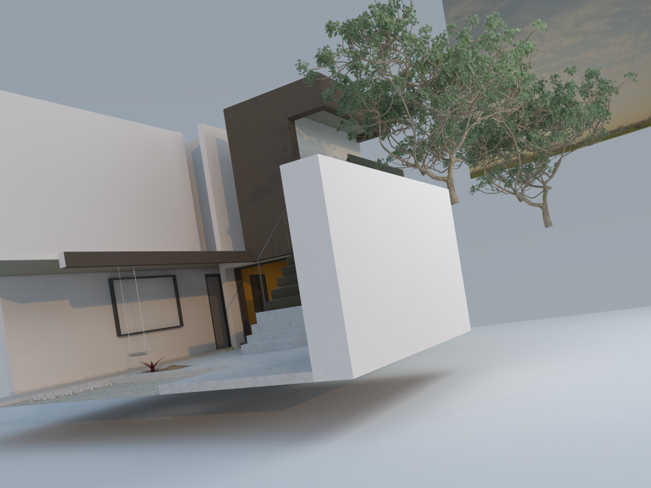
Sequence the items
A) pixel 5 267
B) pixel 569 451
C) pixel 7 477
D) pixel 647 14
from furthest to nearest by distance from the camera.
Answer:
pixel 647 14, pixel 5 267, pixel 7 477, pixel 569 451

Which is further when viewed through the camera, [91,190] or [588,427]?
[91,190]

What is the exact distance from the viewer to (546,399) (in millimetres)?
6521

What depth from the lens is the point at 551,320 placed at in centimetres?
1646

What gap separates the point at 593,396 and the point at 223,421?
4.95 m

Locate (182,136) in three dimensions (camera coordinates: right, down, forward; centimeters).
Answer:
(-378, -281, 1604)

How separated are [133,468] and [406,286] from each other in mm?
3915

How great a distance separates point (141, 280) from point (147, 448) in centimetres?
696

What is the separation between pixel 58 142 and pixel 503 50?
29.7 feet

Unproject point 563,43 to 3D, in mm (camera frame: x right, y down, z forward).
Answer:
(8464, -7096, 21816)

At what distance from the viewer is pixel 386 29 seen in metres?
9.89

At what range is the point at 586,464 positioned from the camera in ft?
13.7

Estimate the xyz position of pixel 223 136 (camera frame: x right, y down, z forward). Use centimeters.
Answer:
(-273, -284, 1620)

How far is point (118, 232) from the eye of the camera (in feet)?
44.4

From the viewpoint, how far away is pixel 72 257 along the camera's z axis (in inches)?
396

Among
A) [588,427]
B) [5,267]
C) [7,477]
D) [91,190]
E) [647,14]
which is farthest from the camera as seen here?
[647,14]

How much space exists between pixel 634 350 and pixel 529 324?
741 centimetres

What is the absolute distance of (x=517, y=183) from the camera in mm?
17887

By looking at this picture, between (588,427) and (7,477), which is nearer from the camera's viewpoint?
(588,427)

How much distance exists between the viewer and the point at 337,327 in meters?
6.13

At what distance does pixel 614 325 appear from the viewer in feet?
41.7

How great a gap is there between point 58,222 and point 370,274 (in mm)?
8111

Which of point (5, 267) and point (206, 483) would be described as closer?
point (206, 483)
